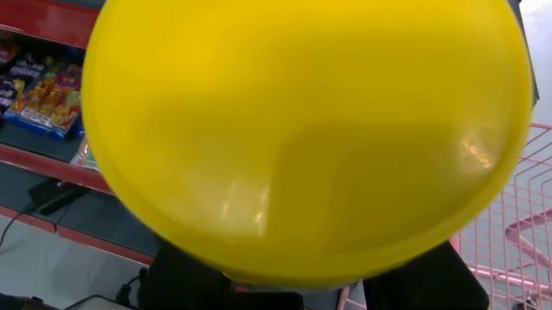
please estimate depth for the surface at (64, 196)
Answer in centimetres. Leave out the unit.

104.5

which of the surface at (26, 25) and the surface at (12, 173) does the camera see from farther away

surface at (12, 173)

Give me the range from the camera to the surface at (61, 152). Answer in centimetres. Leave out the unit.

69.9

What is the distance between the camera and the surface at (124, 268)? Answer in centimetres. Leave out the unit.

106.2

What distance separates the surface at (69, 203) from the camera? Answer in centimetres. Leave out the unit.

106.8

distance the surface at (26, 25) and the surface at (69, 203)
Answer in centimetres. Leave out the unit.

89.4

Report the point-to-point distance between the surface at (61, 152) and the surface at (64, 196). Answer in centimetres. Leave out the unit.

43.1

